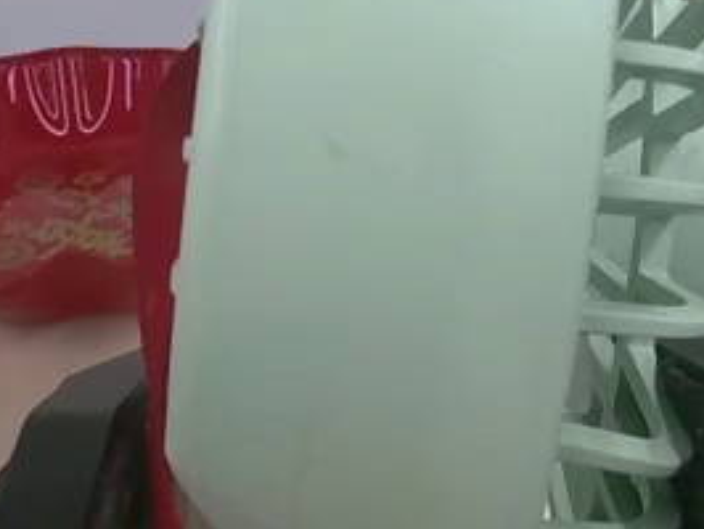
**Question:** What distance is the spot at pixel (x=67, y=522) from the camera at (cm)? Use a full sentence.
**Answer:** Looking through the camera, the spot at pixel (x=67, y=522) is about 6.2 cm away.

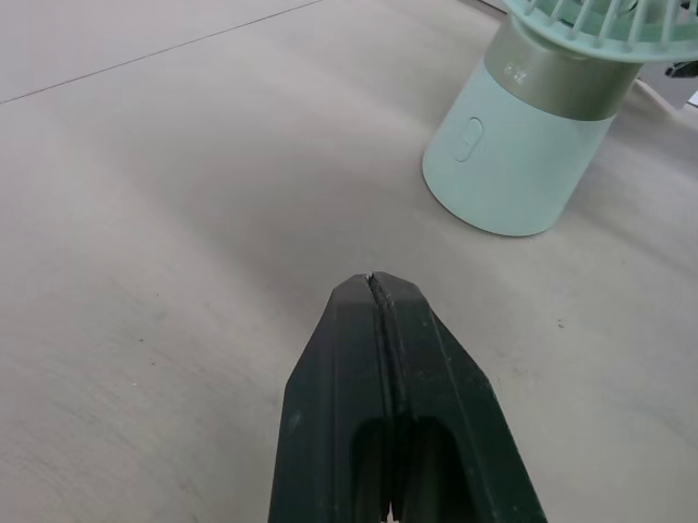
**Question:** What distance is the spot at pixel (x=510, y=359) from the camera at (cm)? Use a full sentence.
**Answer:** Looking through the camera, the spot at pixel (x=510, y=359) is about 17.2 cm away.

